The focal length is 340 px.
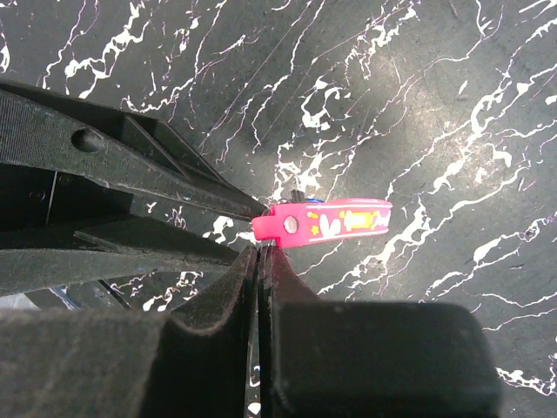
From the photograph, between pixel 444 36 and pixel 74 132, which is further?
pixel 444 36

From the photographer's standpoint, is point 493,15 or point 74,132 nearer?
point 74,132

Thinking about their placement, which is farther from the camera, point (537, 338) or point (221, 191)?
point (537, 338)

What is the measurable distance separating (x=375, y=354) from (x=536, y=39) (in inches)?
11.68

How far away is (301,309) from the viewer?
3.4 centimetres

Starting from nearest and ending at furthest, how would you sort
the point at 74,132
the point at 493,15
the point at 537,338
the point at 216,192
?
the point at 74,132 < the point at 216,192 < the point at 493,15 < the point at 537,338

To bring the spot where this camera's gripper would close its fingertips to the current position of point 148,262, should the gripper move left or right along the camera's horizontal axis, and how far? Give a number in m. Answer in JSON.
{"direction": "left", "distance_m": 0.047}

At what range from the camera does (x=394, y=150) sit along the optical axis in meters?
0.282

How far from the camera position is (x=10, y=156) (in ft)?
0.349

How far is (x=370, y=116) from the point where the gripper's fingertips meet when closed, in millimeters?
182

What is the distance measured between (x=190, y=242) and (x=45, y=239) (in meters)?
0.059

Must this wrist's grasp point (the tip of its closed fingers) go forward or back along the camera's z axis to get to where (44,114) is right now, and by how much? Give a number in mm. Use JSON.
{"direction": "back", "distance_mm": 42}

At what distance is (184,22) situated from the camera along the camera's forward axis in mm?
300

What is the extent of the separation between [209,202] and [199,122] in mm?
203

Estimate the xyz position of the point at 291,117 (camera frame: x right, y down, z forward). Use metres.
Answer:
(0.011, -0.083, 0.298)

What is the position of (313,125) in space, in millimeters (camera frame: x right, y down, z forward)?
(30, -74, 295)

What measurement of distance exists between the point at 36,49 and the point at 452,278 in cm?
46.7

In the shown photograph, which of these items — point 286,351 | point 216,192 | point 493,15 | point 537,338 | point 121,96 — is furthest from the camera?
point 121,96

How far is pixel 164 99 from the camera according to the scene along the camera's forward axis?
12.89 inches

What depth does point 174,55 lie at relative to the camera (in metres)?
0.312

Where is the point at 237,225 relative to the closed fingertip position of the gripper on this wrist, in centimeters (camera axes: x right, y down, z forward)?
(-3.4, -0.4, 19.5)

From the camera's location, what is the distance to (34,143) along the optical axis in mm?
109

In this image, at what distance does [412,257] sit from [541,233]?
3.92 inches

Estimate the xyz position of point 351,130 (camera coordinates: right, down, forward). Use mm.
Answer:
(60, -69, 287)

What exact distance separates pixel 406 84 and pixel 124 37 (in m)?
0.260

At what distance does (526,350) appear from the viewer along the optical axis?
0.980 feet

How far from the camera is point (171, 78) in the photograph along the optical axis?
0.319m
